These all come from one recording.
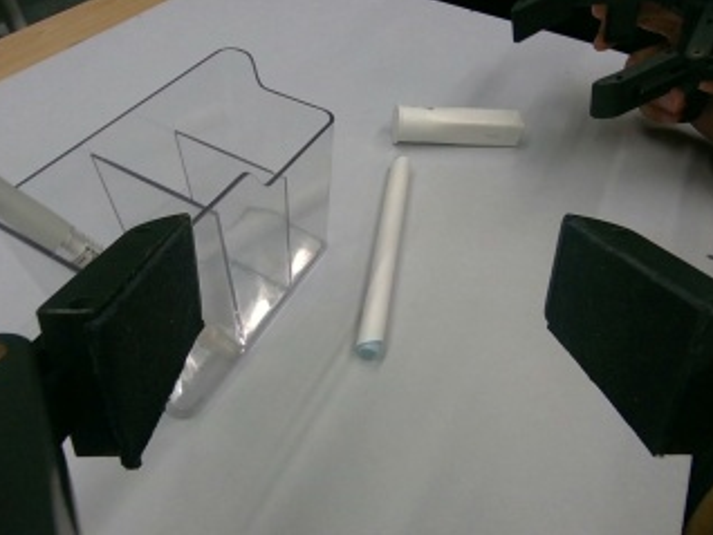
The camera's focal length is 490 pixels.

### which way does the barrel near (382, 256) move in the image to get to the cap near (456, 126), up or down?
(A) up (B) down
(A) up

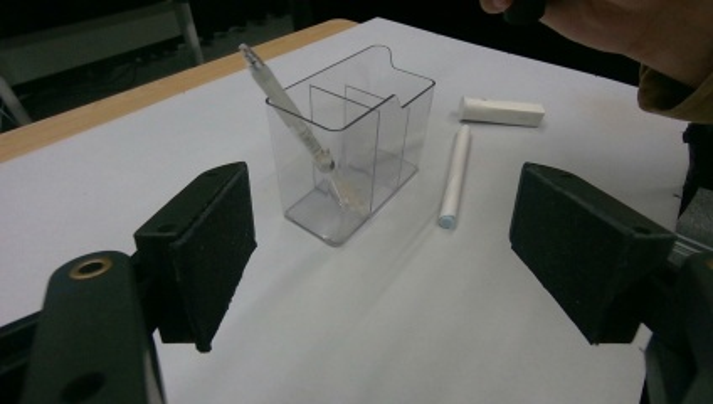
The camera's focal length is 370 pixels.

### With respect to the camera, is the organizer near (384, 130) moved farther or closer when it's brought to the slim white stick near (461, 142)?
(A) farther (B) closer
(A) farther

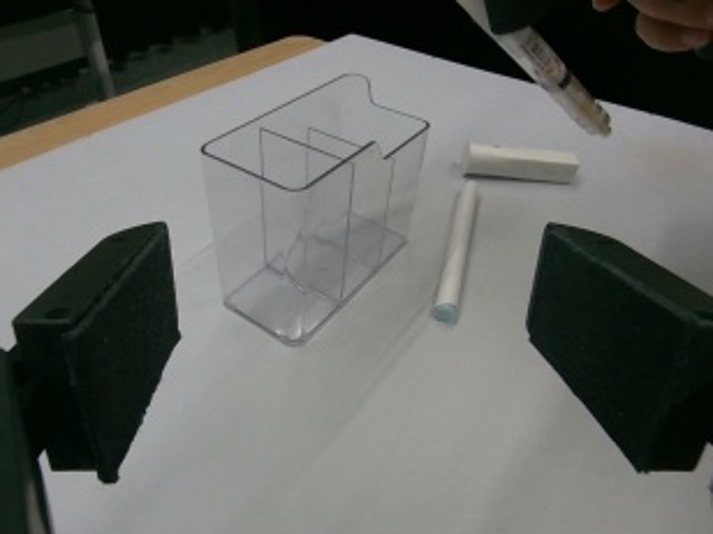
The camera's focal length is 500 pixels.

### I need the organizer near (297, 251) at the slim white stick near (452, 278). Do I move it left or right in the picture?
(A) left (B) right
(B) right

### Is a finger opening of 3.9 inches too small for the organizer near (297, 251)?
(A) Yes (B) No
(A) Yes

